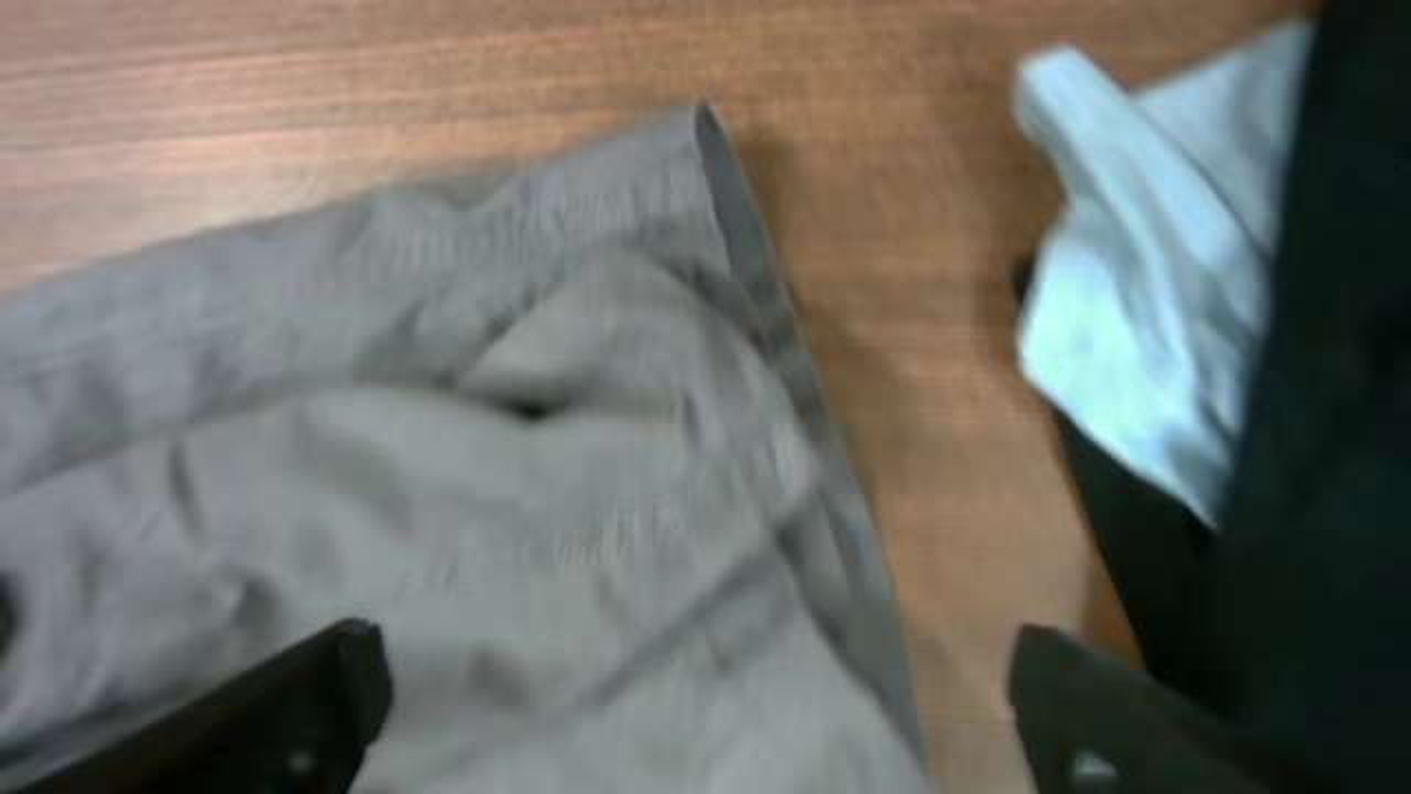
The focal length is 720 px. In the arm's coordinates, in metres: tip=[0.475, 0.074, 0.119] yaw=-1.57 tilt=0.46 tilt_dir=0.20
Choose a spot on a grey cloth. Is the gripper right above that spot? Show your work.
Grey cloth: at (428, 409)
Where the gripper would land: (738, 522)
Gap right in the picture ≈ -0.098 m
Gap up in the picture ≈ 0.032 m
Picture right, in the arm's axes = (cos(yaw), sin(yaw)) = (cos(-1.57), sin(-1.57)) = (0.001, -1.000)
Picture up, in the arm's axes = (-sin(yaw), cos(yaw)) = (1.000, 0.001)
Move = gap right × picture right + gap up × picture up = -0.098 × (0.001, -1.000) + 0.032 × (1.000, 0.001) = (0.032, 0.098) m
New position = tip + move = (0.475, 0.074) + (0.032, 0.098) = (0.507, 0.172) m
Distance to move = √(0.032² + 0.098²) = 0.103 m
Lined up (within 0.02 m)? 0.103 ≥ 0.02, so no
